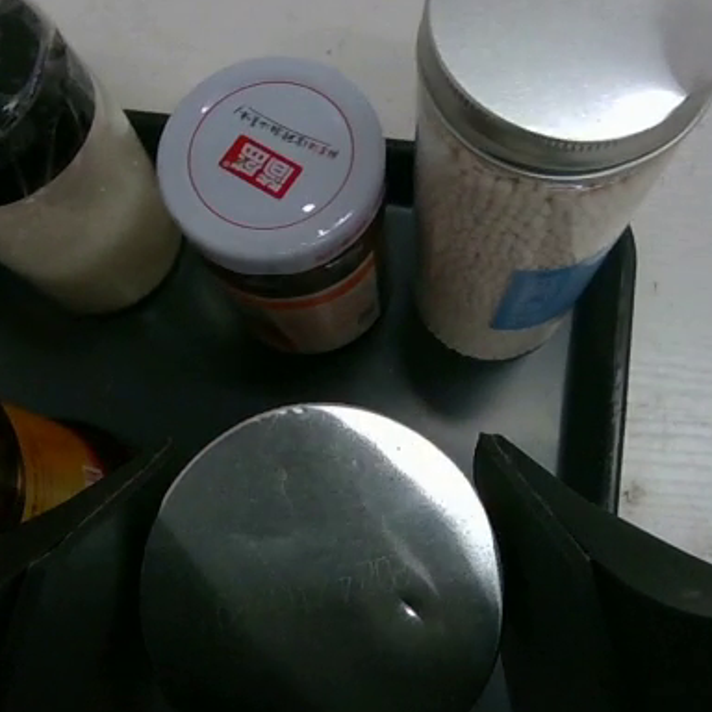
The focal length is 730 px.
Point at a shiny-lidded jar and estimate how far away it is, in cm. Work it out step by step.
Pixel: (271, 151)
Edge pixels: (167, 204), (381, 204)
Size in pixels = 381 - 167 = 214 px
Physical size ~ 5.6 cm
Depth = focal length * physical size / size in pixels = 730 * 5.6 / 214 = 19.1 cm
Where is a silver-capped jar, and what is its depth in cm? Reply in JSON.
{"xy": [577, 38], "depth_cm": 13.3}
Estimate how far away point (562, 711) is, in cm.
9.0
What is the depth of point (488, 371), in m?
0.270
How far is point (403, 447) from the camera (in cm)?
10.0
